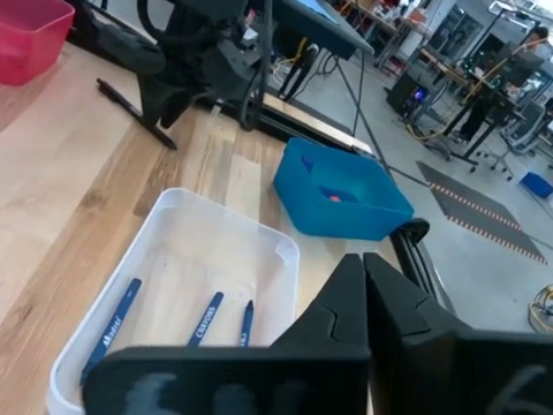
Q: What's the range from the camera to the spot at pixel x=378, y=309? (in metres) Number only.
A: 0.075
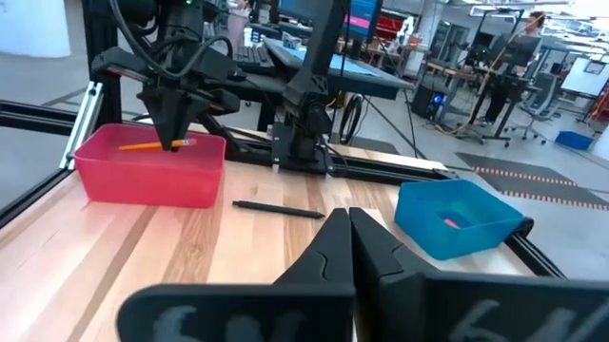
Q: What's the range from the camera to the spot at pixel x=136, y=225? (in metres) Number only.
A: 0.392
